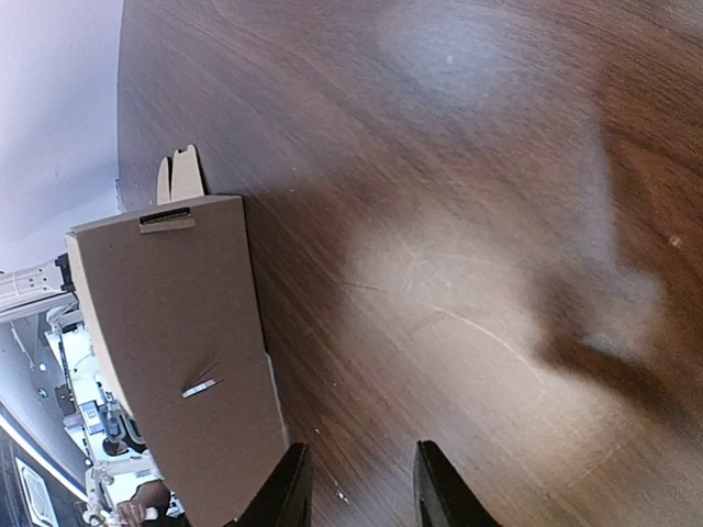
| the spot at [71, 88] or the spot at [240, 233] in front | the spot at [240, 233] |
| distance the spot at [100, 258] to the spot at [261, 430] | 17.7cm |
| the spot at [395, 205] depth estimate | 14.2cm |
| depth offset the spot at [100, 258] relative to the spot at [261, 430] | -10.1cm |
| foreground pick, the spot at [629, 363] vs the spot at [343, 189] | the spot at [629, 363] |
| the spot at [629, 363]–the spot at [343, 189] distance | 12.9cm |
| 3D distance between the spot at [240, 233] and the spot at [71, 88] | 64.1cm |
